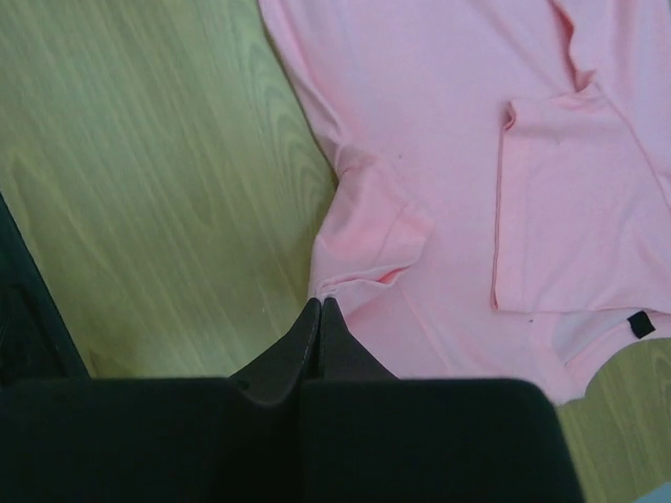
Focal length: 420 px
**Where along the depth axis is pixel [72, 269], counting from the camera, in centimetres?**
27.0 cm

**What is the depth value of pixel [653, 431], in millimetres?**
351 mm

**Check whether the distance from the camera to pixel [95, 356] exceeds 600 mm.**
no

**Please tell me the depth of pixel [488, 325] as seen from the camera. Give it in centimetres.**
31.9 cm

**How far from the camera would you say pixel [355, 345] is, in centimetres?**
10.0 cm

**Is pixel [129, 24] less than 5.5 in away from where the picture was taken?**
no

